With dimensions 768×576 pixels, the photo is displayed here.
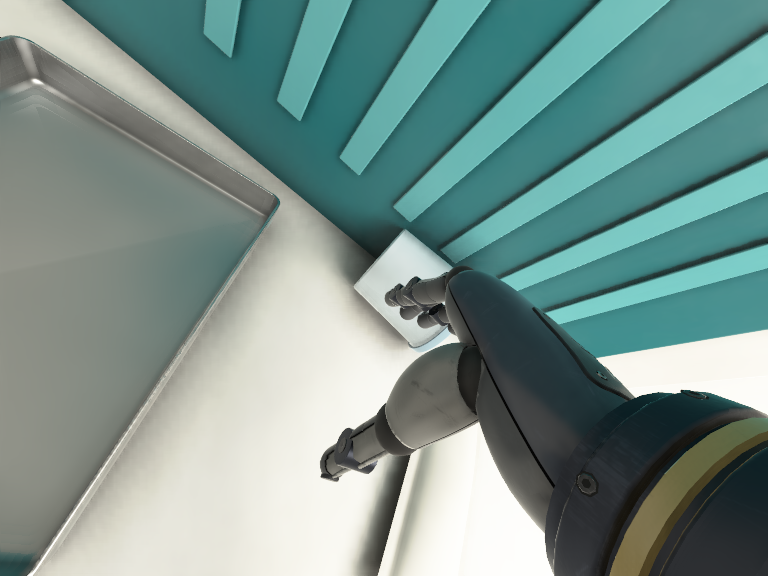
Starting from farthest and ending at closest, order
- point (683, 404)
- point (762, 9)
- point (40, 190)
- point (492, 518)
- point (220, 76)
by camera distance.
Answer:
point (492, 518), point (220, 76), point (40, 190), point (762, 9), point (683, 404)

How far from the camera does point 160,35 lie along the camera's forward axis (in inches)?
10.80

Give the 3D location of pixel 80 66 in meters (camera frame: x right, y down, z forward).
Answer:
(-0.294, -0.214, 0.269)

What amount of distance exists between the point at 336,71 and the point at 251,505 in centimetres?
36.9

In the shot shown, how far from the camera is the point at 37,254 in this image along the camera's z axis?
0.201 m

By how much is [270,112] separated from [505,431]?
349mm

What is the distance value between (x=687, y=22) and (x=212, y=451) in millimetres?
428

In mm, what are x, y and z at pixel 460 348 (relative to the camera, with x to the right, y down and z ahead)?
(27, 21, 98)

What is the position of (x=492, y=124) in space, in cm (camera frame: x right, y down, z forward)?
(9.0, -13.5, 22.9)

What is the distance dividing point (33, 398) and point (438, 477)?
0.320 metres

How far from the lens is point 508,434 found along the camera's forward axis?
7.2cm

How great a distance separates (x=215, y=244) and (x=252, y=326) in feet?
0.295

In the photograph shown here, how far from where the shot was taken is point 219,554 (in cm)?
19.9

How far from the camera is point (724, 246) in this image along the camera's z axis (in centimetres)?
24.1

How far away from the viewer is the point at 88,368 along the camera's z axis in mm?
194

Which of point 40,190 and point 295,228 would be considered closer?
point 40,190

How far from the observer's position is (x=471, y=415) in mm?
92

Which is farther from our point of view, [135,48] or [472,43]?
[135,48]

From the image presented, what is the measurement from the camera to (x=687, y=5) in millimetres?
161

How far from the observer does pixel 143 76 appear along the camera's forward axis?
0.990ft

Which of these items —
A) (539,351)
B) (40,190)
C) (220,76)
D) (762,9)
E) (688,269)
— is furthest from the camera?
(220,76)

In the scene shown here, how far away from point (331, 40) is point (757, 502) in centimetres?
31.1

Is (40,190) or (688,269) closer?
(40,190)
